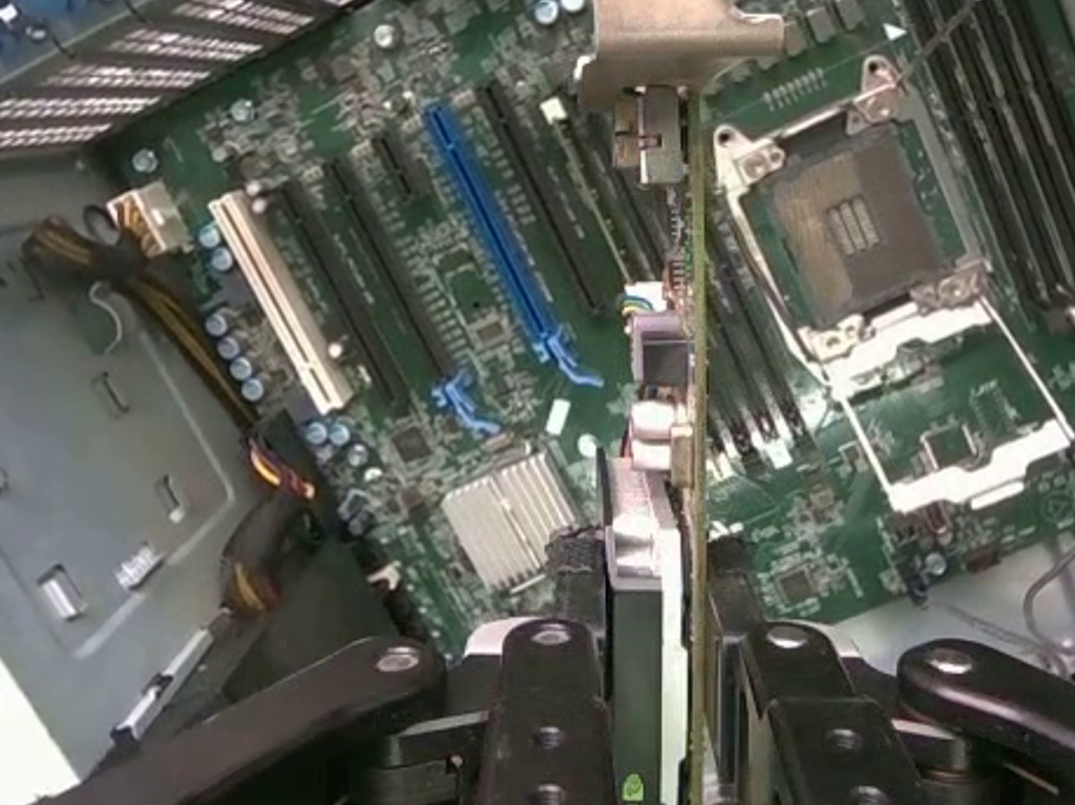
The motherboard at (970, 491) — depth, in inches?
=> It's roughly 11.5 inches from the lens.
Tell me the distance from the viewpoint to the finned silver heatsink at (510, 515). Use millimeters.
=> About 347 millimeters.
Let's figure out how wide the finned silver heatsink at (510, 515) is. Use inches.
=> I'd put it at 1.7 inches.
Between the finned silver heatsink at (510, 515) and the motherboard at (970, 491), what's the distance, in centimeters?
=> Roughly 16.2 centimeters.
